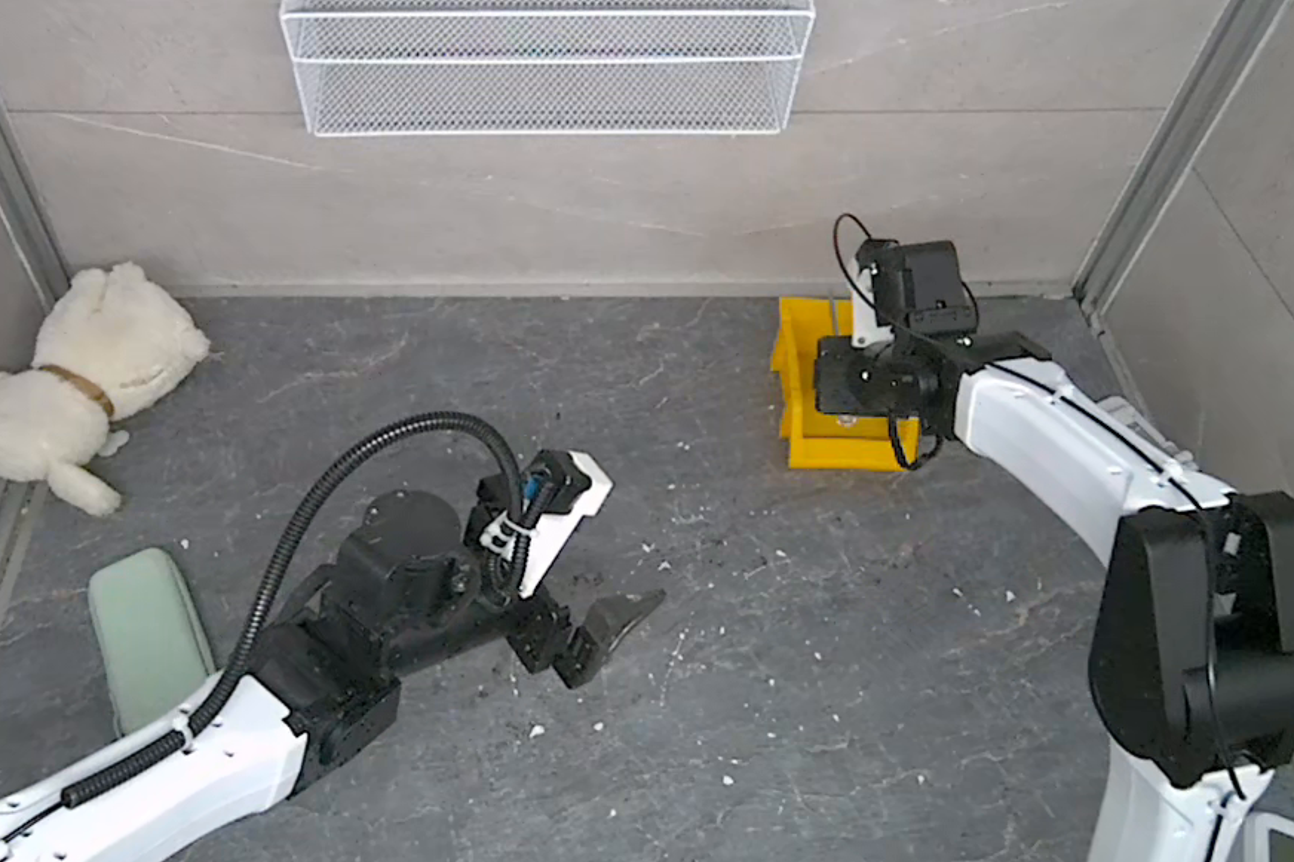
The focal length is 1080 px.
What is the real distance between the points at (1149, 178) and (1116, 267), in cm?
12.2
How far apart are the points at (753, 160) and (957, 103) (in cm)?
20.7
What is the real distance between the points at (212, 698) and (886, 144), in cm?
87.7
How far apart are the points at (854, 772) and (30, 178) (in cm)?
99.7
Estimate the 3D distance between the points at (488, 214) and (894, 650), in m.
0.609
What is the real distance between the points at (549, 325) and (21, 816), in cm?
82.2
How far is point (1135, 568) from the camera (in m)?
0.531
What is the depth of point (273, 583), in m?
0.572
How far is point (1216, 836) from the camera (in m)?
0.573
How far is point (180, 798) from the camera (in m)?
0.511
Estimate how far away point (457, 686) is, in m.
0.932
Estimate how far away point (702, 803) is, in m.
0.870
